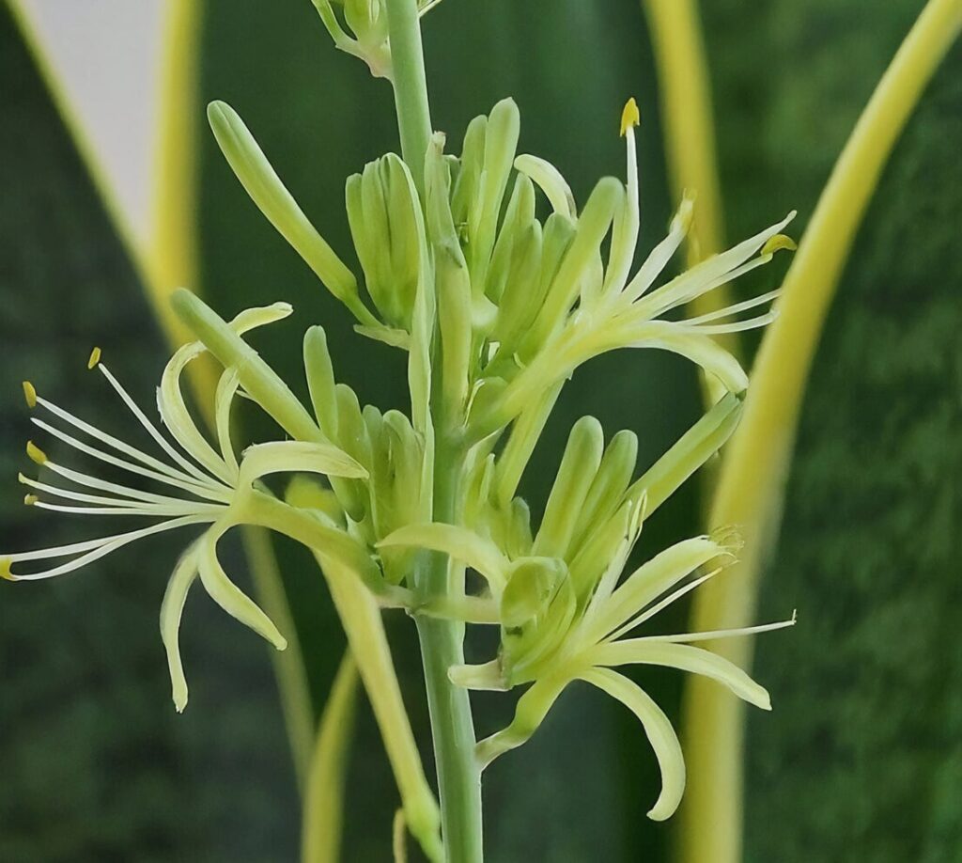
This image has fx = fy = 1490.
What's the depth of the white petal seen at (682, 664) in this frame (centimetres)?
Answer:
The depth at the white petal seen at (682, 664) is 13 cm.
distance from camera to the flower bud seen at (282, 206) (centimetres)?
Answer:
As far as I can tell, the flower bud seen at (282, 206) is 13 cm from the camera.
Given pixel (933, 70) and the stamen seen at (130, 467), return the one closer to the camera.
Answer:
Looking at pixel (933, 70) and the stamen seen at (130, 467), the camera sits closer to the stamen seen at (130, 467).
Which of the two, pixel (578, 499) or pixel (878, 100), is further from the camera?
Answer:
Measured from the camera, the farther of pixel (578, 499) and pixel (878, 100) is pixel (878, 100).
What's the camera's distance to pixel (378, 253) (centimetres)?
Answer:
The photo places pixel (378, 253) at a depth of 12 cm.
